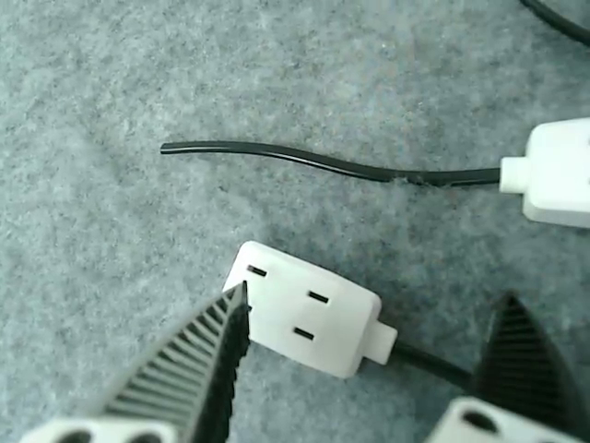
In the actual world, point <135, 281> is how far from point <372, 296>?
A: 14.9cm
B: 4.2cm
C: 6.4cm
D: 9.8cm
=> D
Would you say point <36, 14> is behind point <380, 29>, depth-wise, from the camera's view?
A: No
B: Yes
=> B
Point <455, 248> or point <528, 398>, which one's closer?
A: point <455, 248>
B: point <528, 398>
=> B
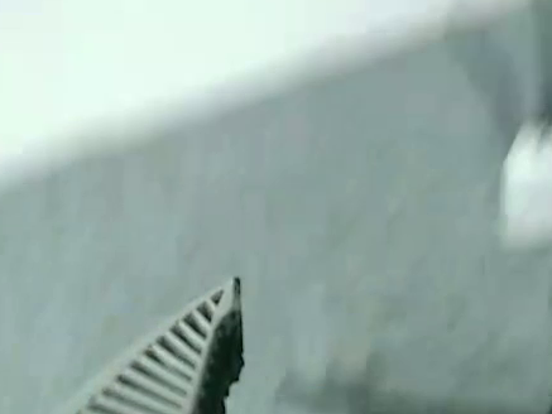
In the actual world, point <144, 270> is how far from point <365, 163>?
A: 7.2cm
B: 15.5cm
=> B
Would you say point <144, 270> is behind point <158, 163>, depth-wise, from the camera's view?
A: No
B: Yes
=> A
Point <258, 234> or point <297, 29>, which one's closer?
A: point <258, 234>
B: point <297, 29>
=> A
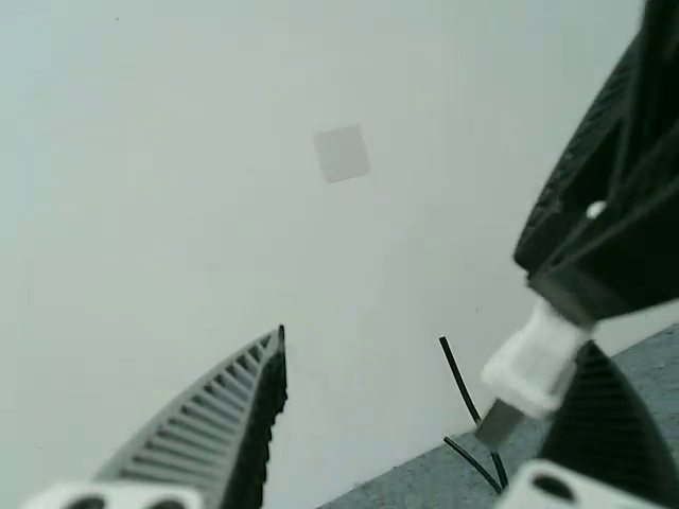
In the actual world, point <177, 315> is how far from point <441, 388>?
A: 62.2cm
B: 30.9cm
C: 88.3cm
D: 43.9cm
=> B
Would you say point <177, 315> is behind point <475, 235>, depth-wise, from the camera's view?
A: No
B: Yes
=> A
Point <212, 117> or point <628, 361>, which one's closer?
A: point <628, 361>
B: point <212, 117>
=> B
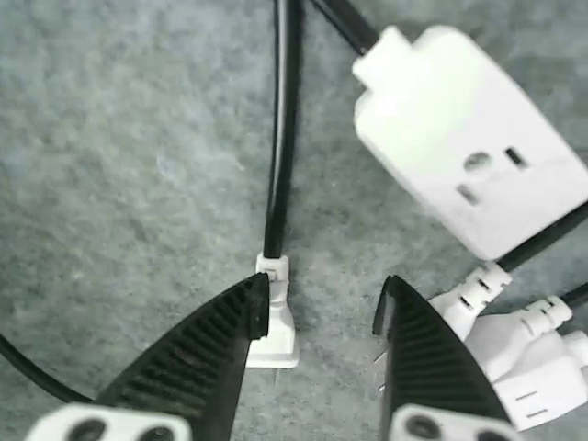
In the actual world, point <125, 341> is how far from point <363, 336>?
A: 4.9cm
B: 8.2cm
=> B
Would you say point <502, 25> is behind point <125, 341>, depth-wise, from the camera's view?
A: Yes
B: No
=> B
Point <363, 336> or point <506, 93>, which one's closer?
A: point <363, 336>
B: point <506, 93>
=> B
